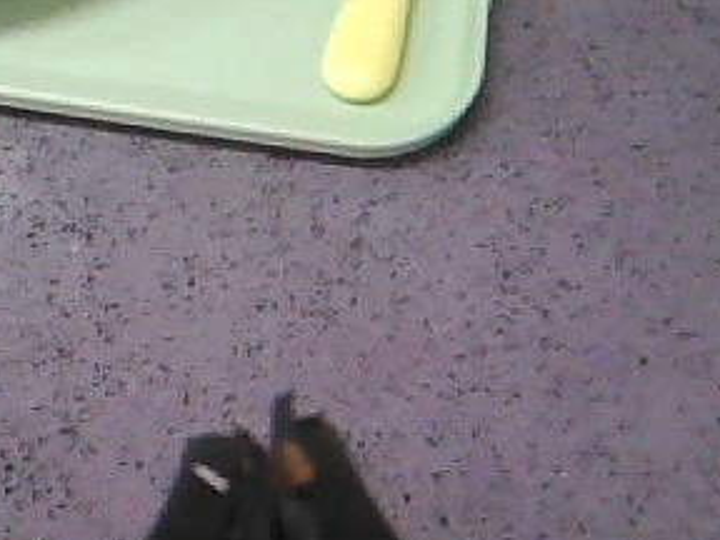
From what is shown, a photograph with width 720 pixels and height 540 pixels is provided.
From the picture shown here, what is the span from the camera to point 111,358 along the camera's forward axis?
314mm

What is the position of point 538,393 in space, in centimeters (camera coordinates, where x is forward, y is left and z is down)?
(32.2, -4.5, 3.1)

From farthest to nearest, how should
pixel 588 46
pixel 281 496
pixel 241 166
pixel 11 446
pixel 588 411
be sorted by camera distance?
pixel 588 46 > pixel 241 166 > pixel 588 411 > pixel 11 446 > pixel 281 496

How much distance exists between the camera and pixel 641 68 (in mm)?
377

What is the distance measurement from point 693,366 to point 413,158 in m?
0.093

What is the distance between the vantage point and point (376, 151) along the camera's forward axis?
339 millimetres

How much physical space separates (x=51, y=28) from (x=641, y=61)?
0.178m

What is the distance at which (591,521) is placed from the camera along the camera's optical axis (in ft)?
1.008

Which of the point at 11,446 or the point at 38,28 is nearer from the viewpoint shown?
the point at 11,446

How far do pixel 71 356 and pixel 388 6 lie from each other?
0.140 m

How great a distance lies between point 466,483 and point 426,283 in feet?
0.181

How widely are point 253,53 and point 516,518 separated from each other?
153 mm

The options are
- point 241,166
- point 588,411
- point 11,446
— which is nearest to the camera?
point 11,446

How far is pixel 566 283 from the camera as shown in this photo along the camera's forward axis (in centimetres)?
33.8

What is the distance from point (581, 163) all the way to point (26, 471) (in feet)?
0.574

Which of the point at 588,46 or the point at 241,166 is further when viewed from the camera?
the point at 588,46

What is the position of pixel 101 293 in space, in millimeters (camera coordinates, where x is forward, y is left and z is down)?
(323, 69, 6)

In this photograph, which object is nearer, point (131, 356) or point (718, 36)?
point (131, 356)

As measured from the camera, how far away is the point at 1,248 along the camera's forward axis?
12.84 inches

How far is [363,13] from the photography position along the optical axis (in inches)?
14.29

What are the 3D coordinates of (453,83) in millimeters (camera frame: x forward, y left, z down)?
(359, -27, -54)

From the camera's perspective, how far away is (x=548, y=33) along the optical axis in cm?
38.1

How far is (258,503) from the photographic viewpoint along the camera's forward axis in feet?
0.321
